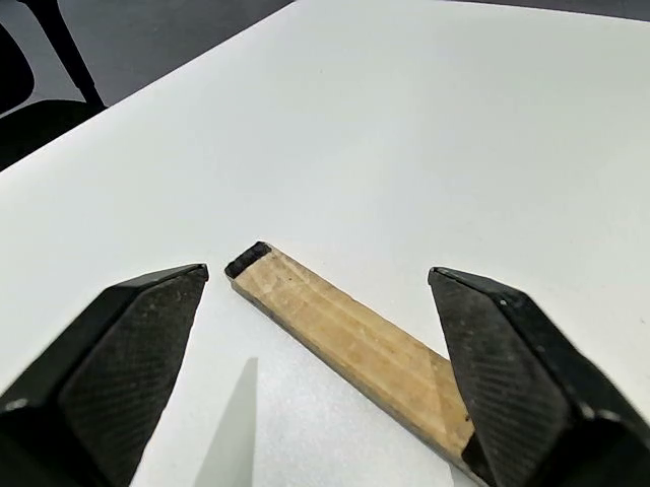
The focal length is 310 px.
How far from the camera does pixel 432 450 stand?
0.108m

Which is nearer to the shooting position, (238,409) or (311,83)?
(238,409)

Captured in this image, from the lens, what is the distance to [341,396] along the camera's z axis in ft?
0.392

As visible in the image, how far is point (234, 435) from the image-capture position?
116 millimetres

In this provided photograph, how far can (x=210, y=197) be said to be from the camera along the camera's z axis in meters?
0.197

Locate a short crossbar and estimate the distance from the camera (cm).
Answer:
(345,350), 12.3 cm

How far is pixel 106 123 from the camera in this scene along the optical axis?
0.851 feet

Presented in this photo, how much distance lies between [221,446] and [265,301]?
0.188ft

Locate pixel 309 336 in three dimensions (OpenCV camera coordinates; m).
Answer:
(-0.007, 0.032, 0.128)

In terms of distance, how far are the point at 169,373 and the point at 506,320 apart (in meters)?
0.080

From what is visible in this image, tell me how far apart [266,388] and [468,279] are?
89 millimetres

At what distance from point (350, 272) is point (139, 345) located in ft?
0.336

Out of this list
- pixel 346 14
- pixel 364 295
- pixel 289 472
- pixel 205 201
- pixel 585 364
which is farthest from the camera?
pixel 346 14

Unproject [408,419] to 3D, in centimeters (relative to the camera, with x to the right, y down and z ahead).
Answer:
(2.9, 5.6, 10.8)

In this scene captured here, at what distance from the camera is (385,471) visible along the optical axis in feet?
0.343

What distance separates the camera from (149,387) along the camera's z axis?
0.233 feet

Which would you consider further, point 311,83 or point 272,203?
point 311,83

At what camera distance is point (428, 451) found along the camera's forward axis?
0.108 meters
